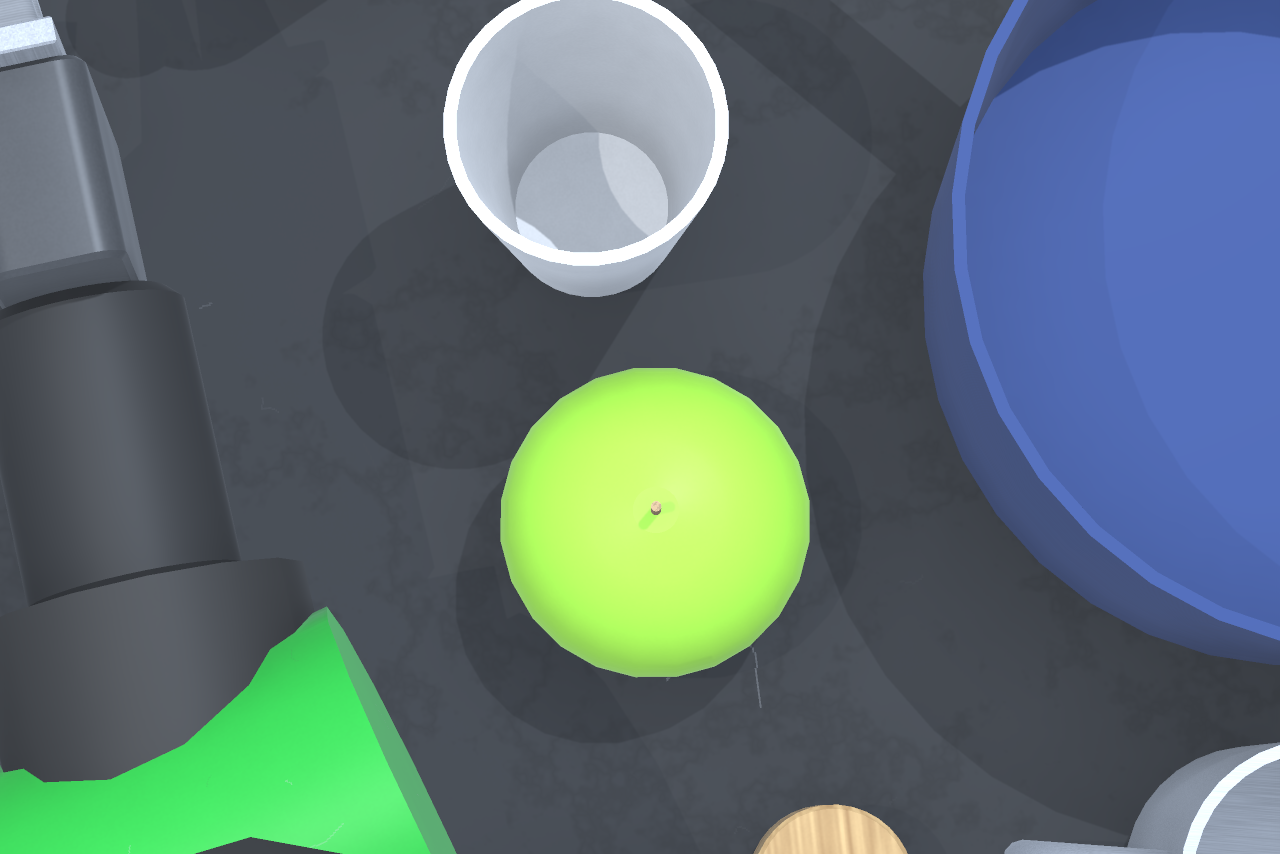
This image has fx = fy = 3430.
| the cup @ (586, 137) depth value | 90.4cm |
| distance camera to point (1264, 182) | 90.3cm |
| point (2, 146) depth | 72.6cm |
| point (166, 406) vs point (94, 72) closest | point (166, 406) |
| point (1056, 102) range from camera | 90.6cm |
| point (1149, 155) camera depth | 90.4cm |
